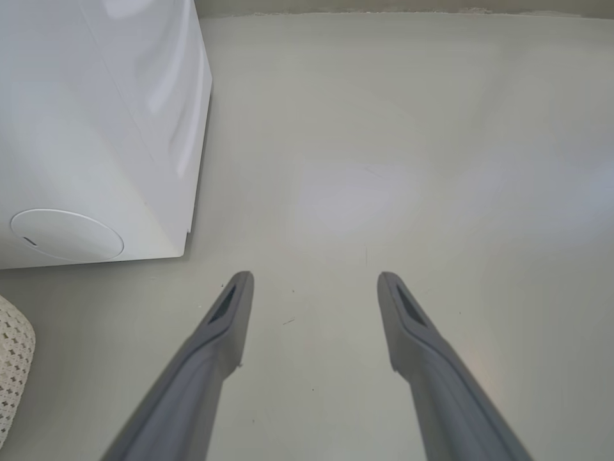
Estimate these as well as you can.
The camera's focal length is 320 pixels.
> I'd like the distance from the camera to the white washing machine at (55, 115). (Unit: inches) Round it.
8 inches.
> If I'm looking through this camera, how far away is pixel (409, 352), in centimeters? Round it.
8 centimeters.
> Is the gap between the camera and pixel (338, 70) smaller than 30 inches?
Yes.
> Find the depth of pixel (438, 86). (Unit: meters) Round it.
0.62 meters.
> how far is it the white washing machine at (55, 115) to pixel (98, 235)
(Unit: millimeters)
156 millimeters.
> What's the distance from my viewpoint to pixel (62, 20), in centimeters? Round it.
18 centimeters.
